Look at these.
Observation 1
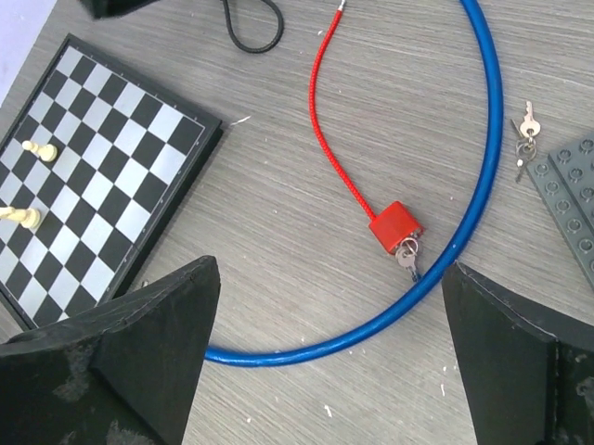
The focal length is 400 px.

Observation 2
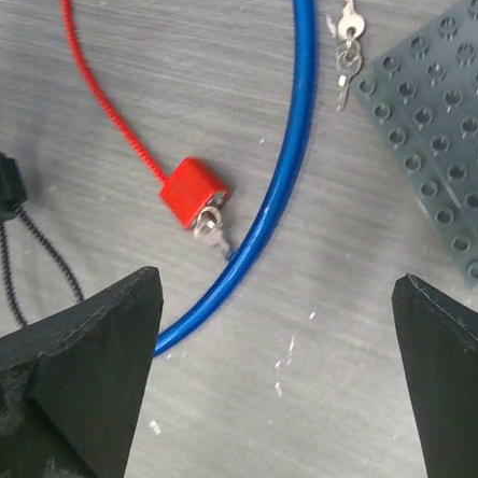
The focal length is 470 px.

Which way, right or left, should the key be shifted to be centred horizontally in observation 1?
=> left
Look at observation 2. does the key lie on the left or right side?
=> right
